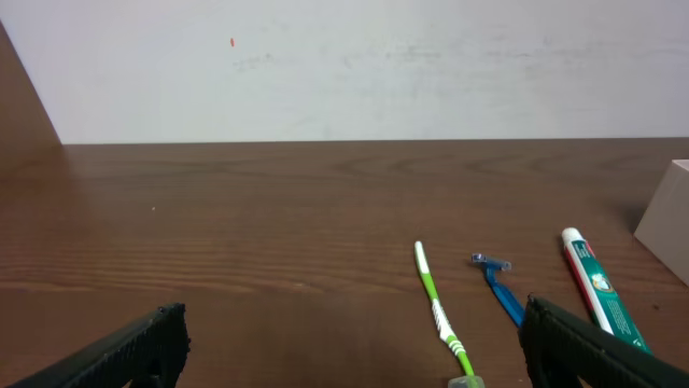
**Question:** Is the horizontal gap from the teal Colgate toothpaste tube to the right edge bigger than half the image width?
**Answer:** No

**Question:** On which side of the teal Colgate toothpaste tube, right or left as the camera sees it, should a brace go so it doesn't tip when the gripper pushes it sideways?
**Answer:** Right

